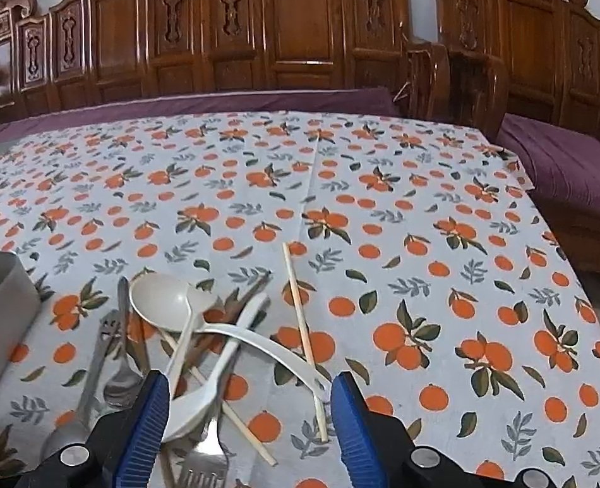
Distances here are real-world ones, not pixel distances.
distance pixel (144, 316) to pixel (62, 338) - 3.1 inches
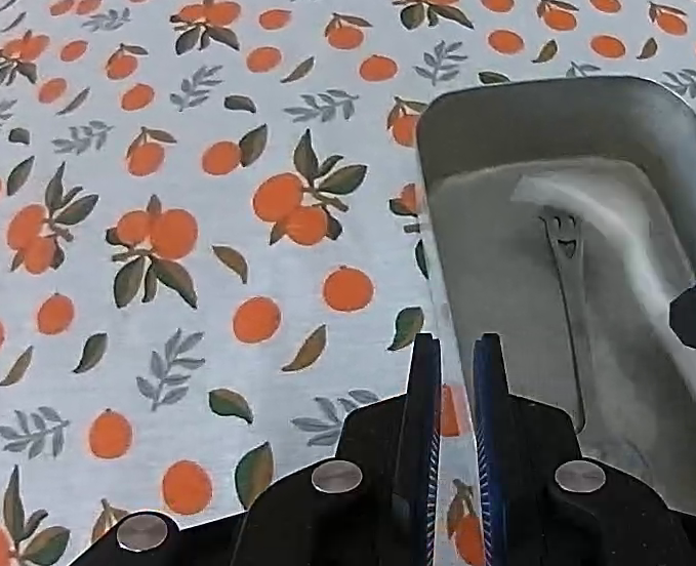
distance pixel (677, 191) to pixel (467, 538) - 7.0 inches
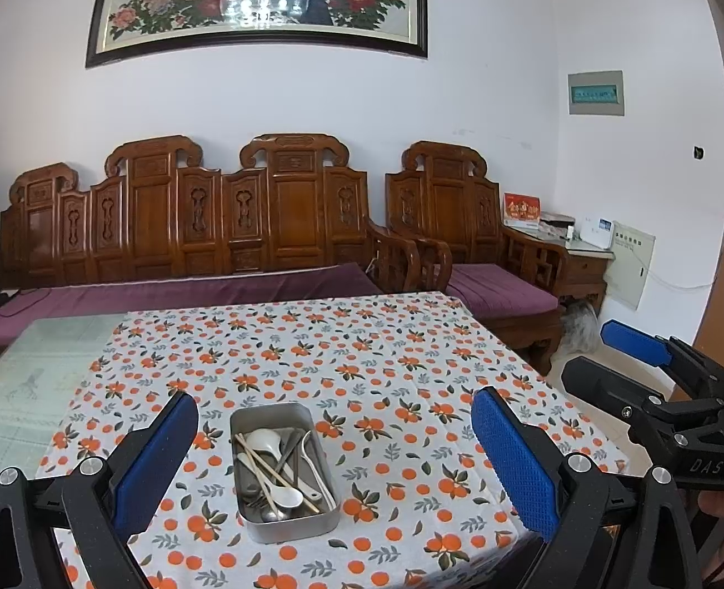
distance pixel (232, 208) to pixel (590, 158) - 82.7 inches
